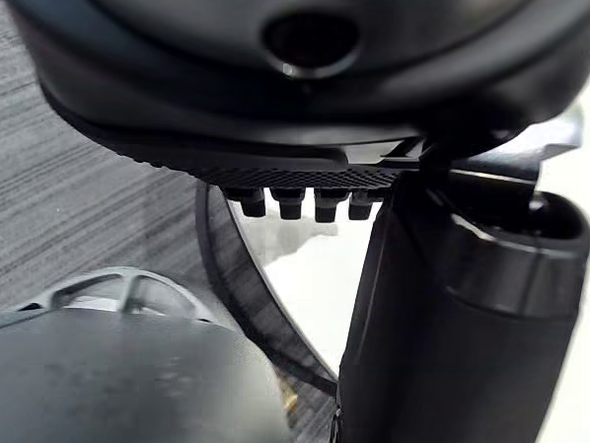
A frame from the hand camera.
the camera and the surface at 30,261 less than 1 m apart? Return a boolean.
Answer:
true
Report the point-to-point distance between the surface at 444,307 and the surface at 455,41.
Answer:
0.037 m
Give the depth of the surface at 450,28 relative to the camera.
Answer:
0.039 m
